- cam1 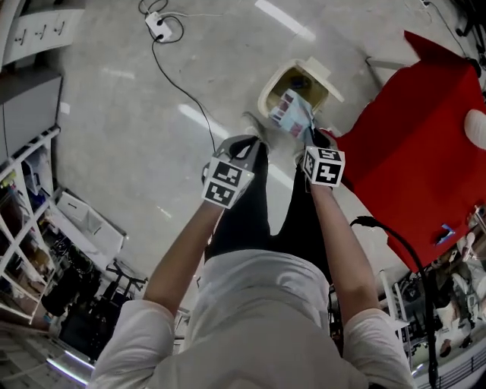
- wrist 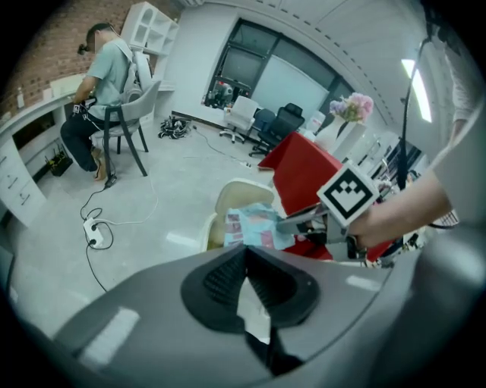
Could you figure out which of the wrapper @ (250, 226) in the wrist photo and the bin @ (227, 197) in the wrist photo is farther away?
bin
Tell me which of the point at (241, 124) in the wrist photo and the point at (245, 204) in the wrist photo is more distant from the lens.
point at (241, 124) in the wrist photo
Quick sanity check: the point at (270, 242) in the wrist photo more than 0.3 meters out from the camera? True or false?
False
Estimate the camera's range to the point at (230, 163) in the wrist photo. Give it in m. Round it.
1.6
